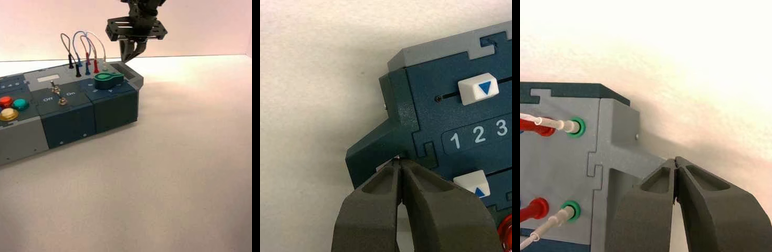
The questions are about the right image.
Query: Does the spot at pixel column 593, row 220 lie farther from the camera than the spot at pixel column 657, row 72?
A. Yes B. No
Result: B
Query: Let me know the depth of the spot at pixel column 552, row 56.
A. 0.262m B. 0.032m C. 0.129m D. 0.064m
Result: A
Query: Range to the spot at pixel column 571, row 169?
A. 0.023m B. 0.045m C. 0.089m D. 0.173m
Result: D
